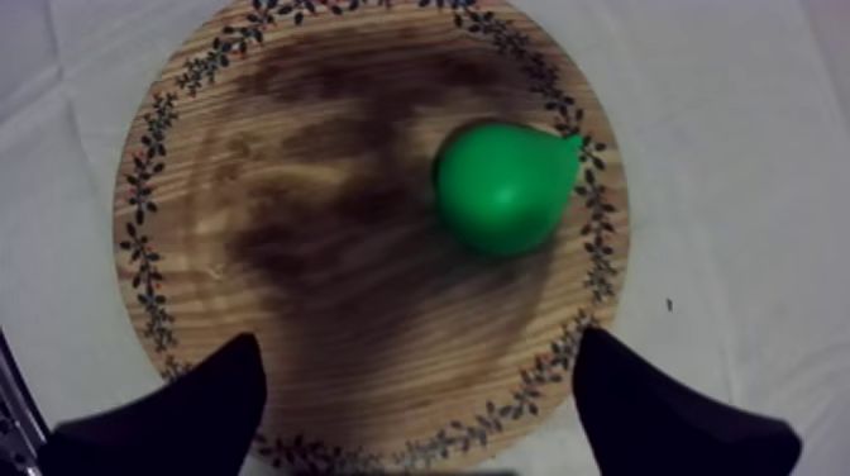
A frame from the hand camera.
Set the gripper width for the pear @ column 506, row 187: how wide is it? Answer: Probably around 66 millimeters.
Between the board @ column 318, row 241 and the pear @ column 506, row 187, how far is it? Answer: That's roughly 110 millimeters.
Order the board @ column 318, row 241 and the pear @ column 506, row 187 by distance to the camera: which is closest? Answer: The nearer one is the pear.
